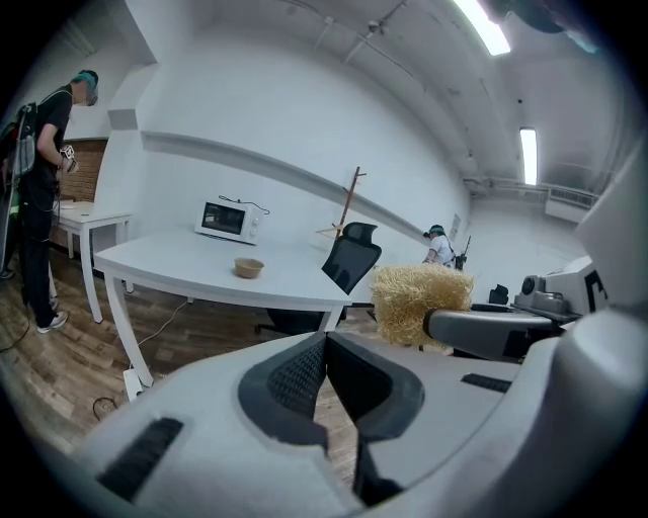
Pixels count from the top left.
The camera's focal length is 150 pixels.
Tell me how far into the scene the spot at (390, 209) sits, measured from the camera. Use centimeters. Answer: 180.1 cm
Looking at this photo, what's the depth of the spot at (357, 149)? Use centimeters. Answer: 143.3 cm
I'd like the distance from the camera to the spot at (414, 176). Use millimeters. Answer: 1844 mm
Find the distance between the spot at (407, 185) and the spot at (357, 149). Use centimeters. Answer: 89.3 cm
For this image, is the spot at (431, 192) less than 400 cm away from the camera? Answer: yes
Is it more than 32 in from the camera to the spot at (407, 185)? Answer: yes
